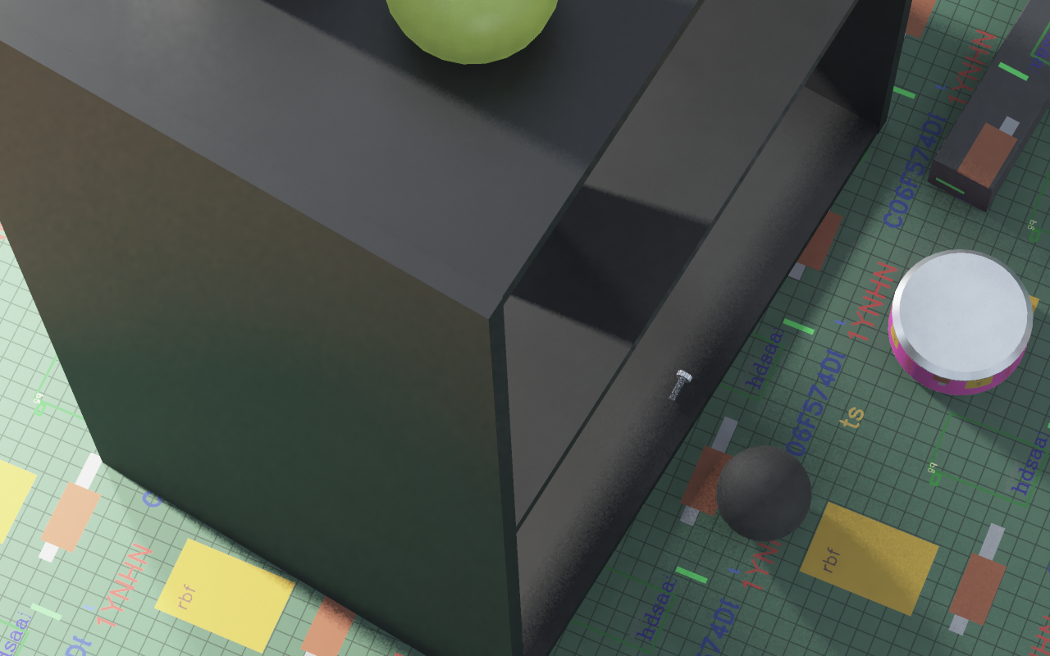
| the ball width estimate | 6 cm |
| the can near (960,322) width estimate | 8 cm |
